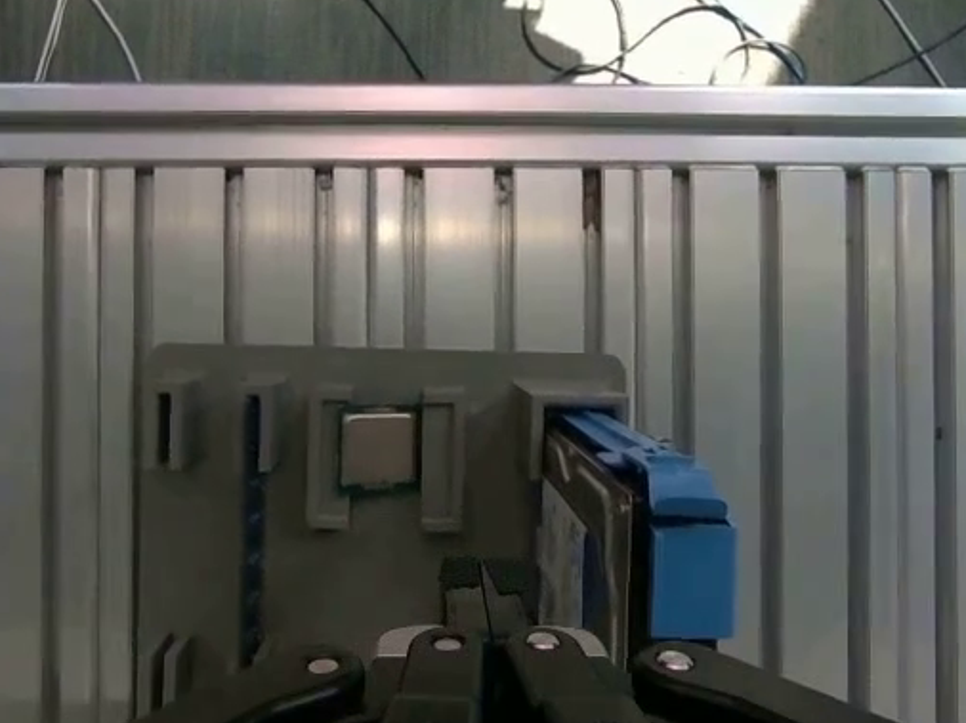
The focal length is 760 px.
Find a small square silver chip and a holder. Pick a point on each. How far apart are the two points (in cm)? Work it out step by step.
Small square silver chip: at (380, 447), depth ≈ 31.7 cm
Holder: at (209, 519), depth ≈ 32.3 cm
Gap across the image ≈ 8.1 cm
Depth gap = 32.3 - 31.7 = 0.6 cm
Total distance = sqrt(gap across the image^2 + depth gap^2) = sqrt(8.1^2 + 0.6^2) = 8.1 cm
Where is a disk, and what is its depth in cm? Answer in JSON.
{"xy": [636, 512], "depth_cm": 18.1}
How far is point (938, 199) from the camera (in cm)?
34.5
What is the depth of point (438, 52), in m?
1.187
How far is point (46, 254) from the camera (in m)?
0.336
